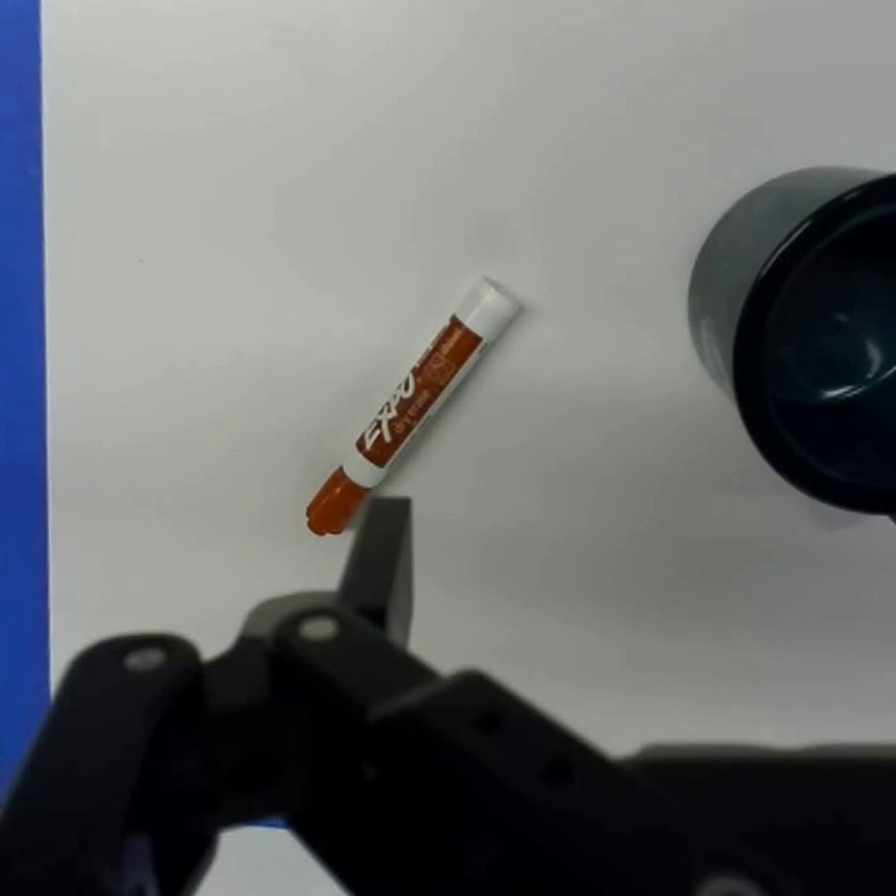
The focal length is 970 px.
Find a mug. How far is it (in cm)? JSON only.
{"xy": [741, 277], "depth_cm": 28.3}
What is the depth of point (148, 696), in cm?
10.1
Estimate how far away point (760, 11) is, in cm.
33.5
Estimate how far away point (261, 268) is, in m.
0.359
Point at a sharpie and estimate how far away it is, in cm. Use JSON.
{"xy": [415, 402], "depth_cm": 35.3}
